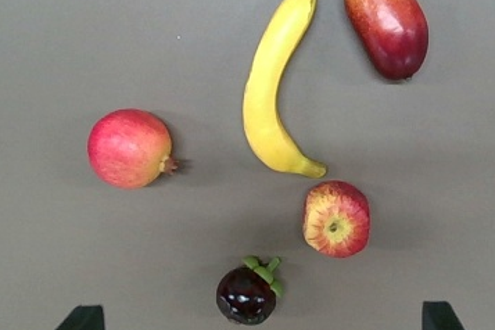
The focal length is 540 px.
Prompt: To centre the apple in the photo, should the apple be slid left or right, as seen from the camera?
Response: left

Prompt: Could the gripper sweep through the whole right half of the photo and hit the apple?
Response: yes

